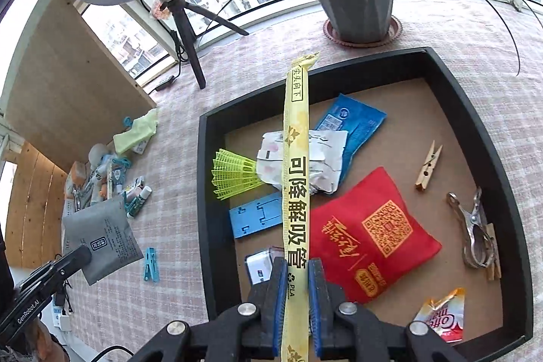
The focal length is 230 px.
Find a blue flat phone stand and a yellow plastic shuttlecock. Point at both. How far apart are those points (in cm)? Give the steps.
Blue flat phone stand: at (255, 217), depth: about 26.0 cm
Yellow plastic shuttlecock: at (234, 174), depth: about 24.5 cm
Offset in the image plane: about 5.2 cm
Depth offset = 26.0 - 24.5 = 1.5 cm
Distance = sqrt(offset in the image plane^2 + depth offset^2) = sqrt(5.2^2 + 1.5^2) = 5.4 cm
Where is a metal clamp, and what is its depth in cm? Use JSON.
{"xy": [472, 230], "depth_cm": 18.4}
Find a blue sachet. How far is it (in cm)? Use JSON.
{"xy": [353, 121], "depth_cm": 25.4}
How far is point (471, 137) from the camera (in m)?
0.190
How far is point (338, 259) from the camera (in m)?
0.192
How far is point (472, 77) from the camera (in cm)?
23.2
